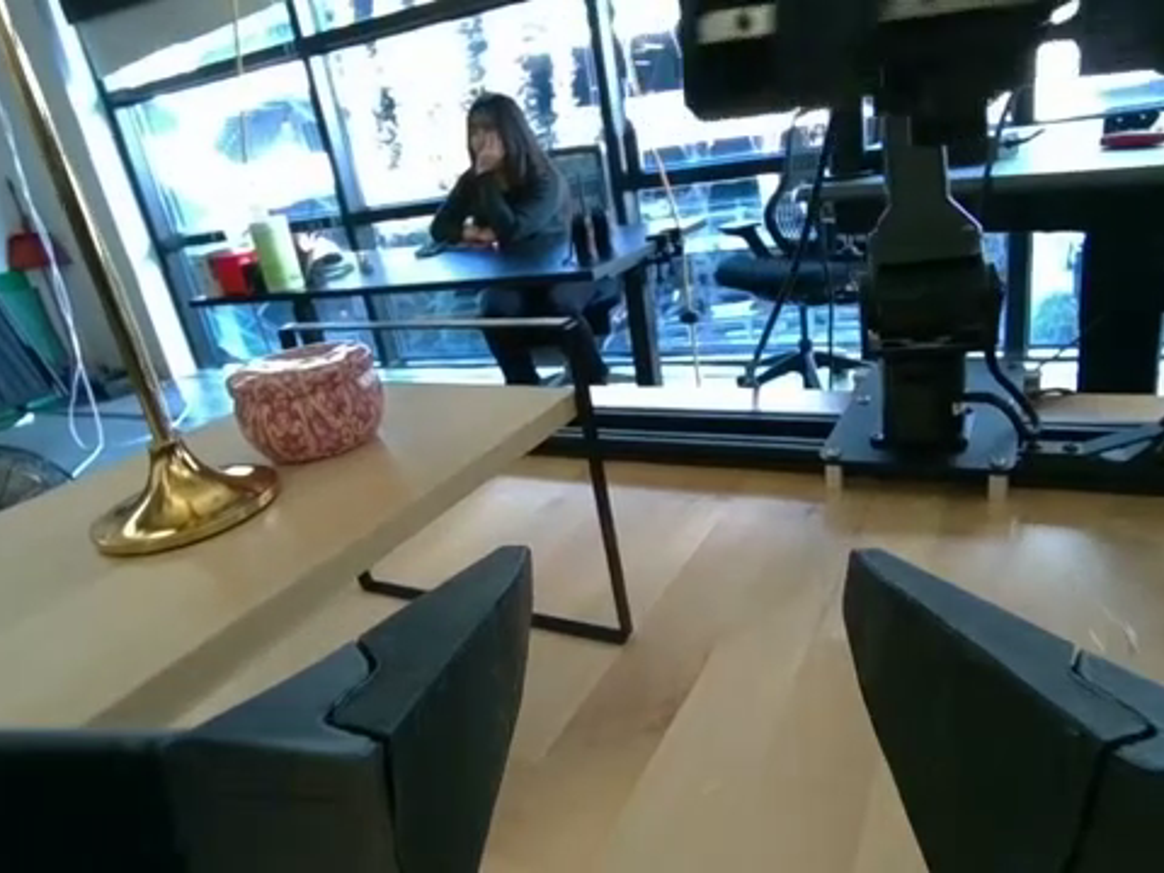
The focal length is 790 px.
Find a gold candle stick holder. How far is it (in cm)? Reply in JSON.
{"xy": [200, 498], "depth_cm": 29.7}
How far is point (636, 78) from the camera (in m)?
3.268
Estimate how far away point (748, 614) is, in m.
0.443
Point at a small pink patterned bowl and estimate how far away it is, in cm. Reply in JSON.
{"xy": [306, 391], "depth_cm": 33.0}
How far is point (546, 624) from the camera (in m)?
0.463
